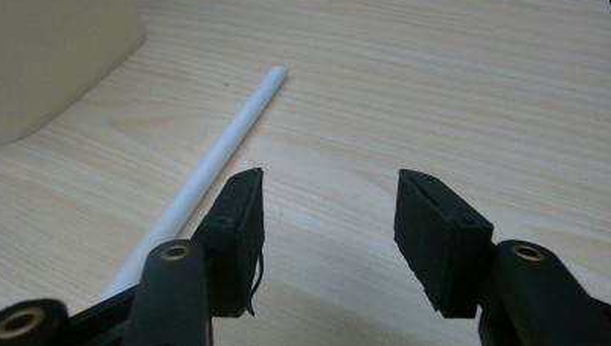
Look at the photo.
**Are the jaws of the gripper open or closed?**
The jaws of the gripper are open.

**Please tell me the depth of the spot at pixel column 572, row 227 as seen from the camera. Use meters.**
0.156

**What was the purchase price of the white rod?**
Cannot be determined from the photo

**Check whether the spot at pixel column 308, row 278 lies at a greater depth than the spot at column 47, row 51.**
no

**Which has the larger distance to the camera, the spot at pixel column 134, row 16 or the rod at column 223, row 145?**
spot at pixel column 134, row 16

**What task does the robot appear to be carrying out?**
Possibly reaching for a white rod

